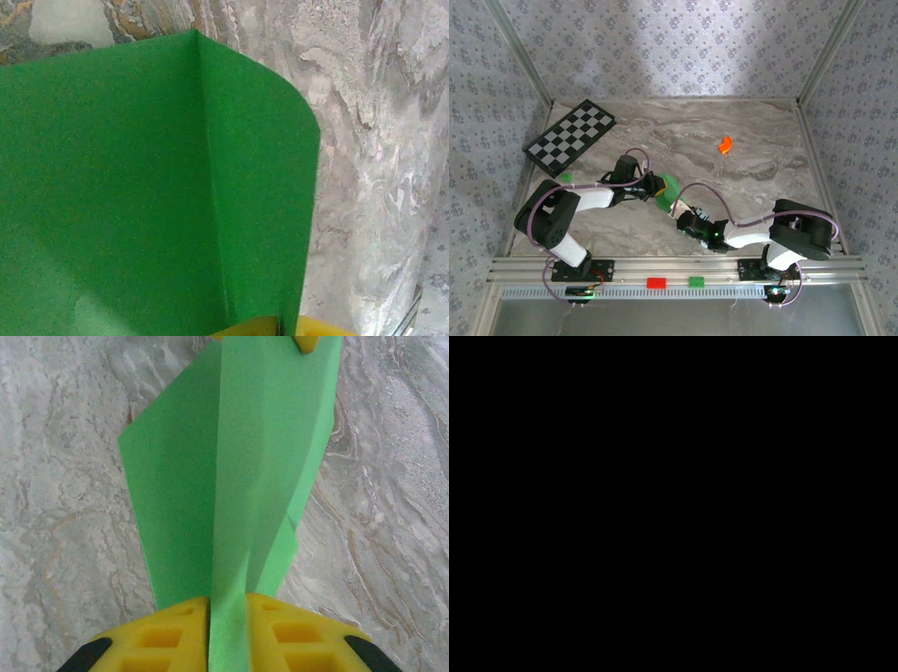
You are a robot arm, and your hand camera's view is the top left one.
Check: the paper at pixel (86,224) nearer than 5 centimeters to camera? no
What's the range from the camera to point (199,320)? 15.6 centimeters
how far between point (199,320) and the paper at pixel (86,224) 6.6 centimeters
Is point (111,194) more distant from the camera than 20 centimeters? no
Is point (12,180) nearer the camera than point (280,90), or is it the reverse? point (280,90)
